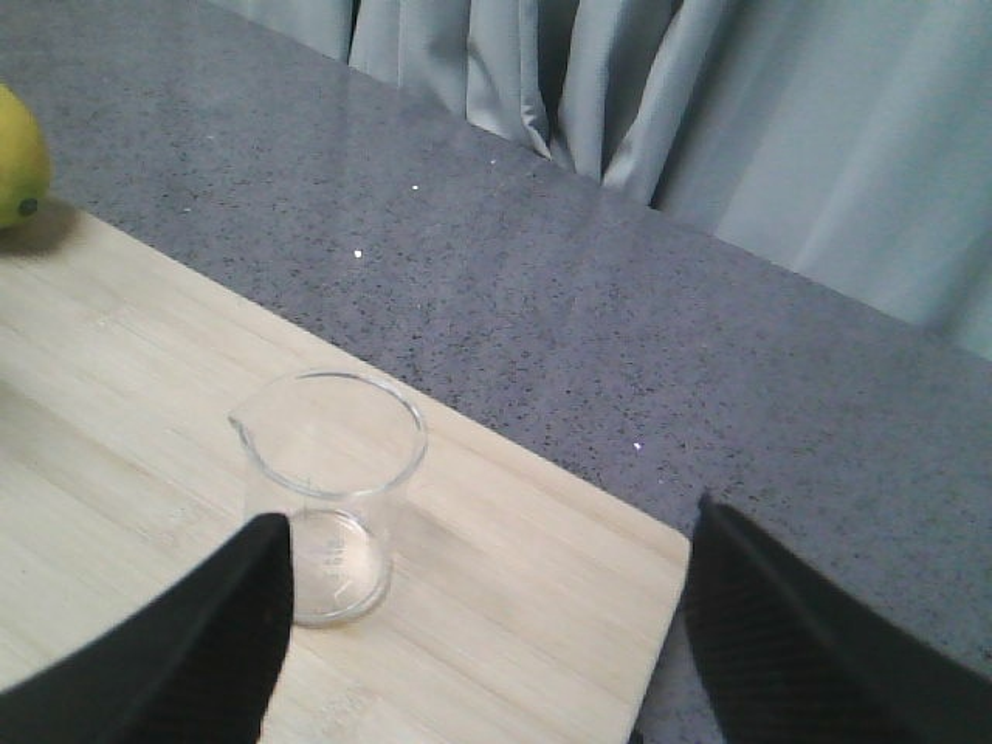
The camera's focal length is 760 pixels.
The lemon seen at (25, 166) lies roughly 297 mm from the fingertips.
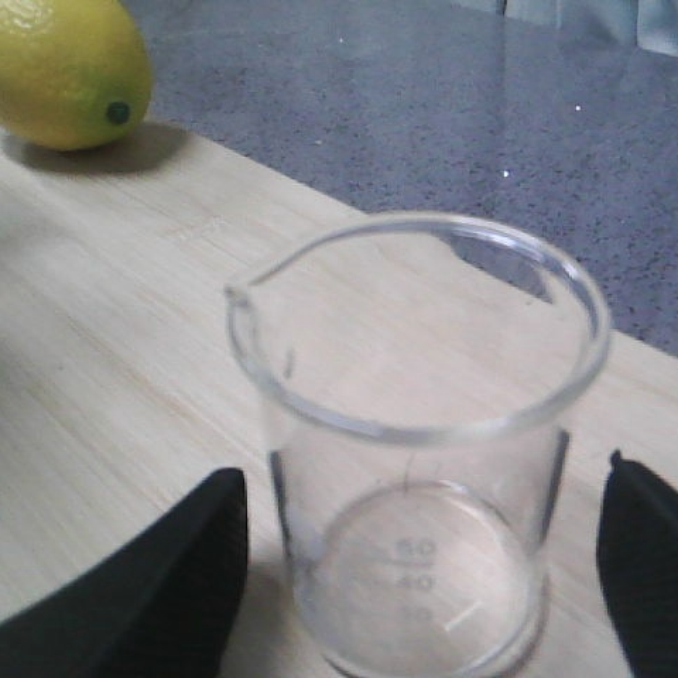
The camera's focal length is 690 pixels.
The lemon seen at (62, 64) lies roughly 206 mm from the fingertips.
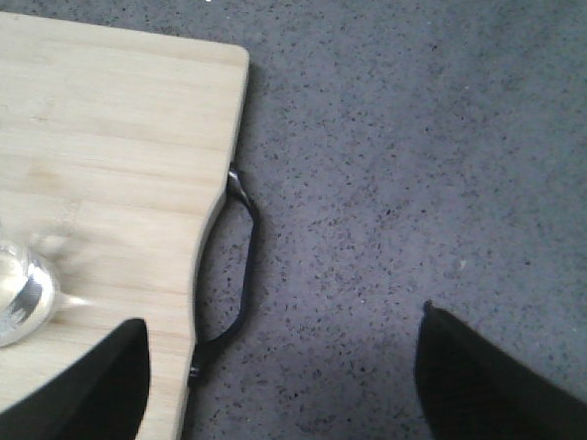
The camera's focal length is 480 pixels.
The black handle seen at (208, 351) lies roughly 108 mm from the fingertips.
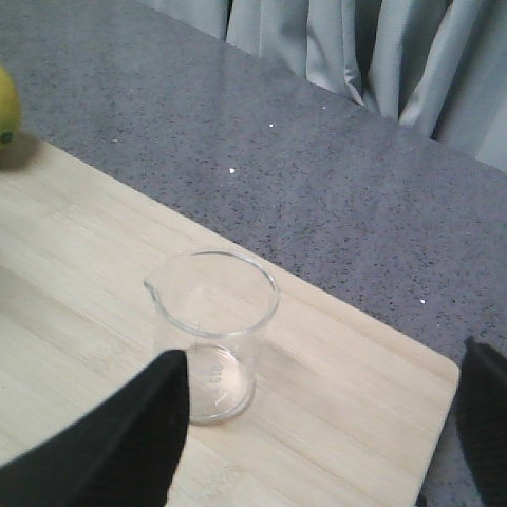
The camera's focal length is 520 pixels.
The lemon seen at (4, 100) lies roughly 300 mm from the fingertips.
